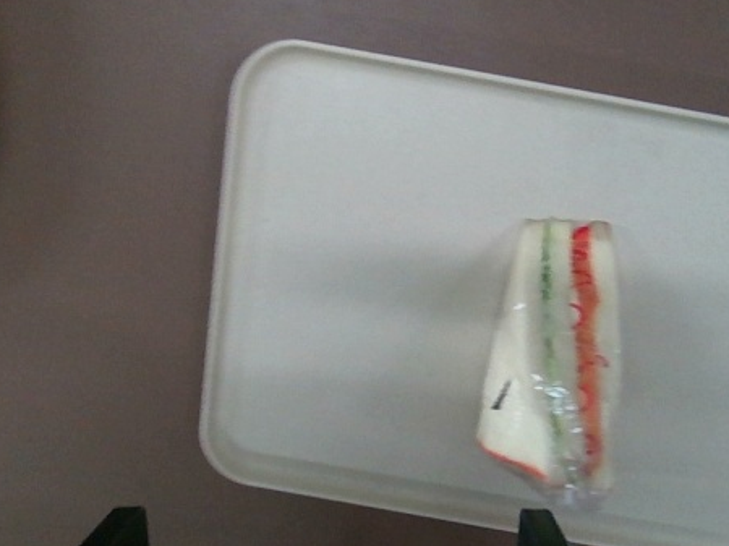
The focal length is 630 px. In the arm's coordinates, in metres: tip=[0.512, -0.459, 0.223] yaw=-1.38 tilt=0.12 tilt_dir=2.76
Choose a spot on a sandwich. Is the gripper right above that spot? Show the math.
Sandwich: at (559, 355)
Going straight down, the gripper lands at: (385, 308)
Offset right in the picture ~ 0.089 m
Offset up in the picture ~ -0.007 m
Picture right, in the arm's axes = (cos(yaw), sin(yaw)) = (cos(-1.38), sin(-1.38)) = (0.190, -0.982)
Picture up, in the arm's axes = (-sin(yaw), cos(yaw)) = (0.982, 0.190)
Move = offset right * picture right + offset up * picture up = 0.089 * (0.190, -0.982) + (-0.007) * (0.982, 0.190) = (0.010, -0.089) m
New position = tip + move = (0.512, -0.459) + (0.010, -0.089) = (0.522, -0.548) m
Length of the move = sqrt(0.010**2 + (-0.089)**2) = 0.090 m
Lined up (within 0.02 m)? 0.090 >= 0.02, so no
